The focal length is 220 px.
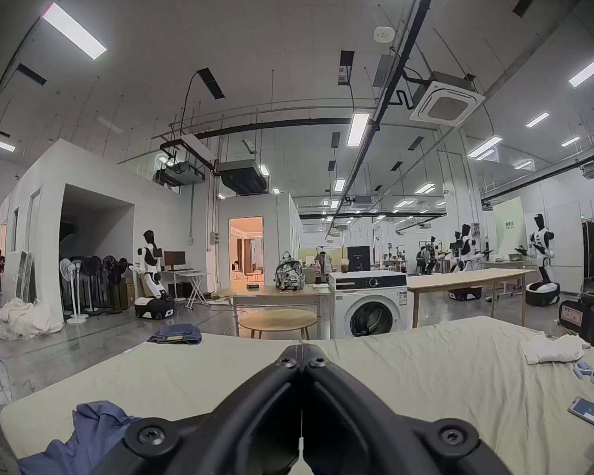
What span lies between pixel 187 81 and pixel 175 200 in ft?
11.052

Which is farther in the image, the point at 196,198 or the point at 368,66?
the point at 196,198

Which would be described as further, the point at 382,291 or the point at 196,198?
the point at 196,198

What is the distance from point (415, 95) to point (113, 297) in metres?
6.875

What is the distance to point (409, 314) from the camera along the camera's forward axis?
1558 mm

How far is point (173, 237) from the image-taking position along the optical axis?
5.521 m

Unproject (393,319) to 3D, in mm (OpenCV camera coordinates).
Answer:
(775, 644, 1548)

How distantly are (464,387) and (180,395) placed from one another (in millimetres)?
858

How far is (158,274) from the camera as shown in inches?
134.40

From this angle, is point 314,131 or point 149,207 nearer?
point 149,207

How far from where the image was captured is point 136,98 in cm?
409.3

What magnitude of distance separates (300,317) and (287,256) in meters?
0.597

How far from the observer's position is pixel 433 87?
2.287 meters

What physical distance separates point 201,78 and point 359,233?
739.4 centimetres

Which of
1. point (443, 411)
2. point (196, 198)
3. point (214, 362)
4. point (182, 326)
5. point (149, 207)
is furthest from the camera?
point (196, 198)

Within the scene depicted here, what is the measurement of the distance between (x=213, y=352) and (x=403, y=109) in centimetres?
731.5

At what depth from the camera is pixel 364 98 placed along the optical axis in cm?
516.1

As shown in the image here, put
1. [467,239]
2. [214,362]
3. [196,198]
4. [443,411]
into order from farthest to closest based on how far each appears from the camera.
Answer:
[196,198], [467,239], [214,362], [443,411]

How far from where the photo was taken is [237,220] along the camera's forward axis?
23.303 ft

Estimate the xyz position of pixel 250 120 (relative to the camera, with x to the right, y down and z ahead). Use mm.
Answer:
(-1428, -3584, 5996)

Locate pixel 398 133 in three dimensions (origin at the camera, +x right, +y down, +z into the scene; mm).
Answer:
(3634, -3788, 6773)

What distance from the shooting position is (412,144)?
24.224 ft

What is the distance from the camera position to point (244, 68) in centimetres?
409.3
